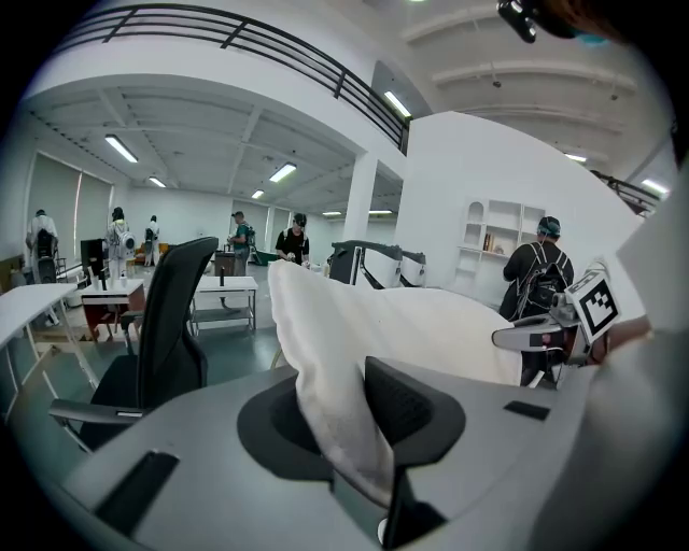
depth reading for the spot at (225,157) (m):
2.58
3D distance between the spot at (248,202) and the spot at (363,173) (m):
4.72
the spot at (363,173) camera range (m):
2.00
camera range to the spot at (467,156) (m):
1.68
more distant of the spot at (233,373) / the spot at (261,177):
spot at (261,177)
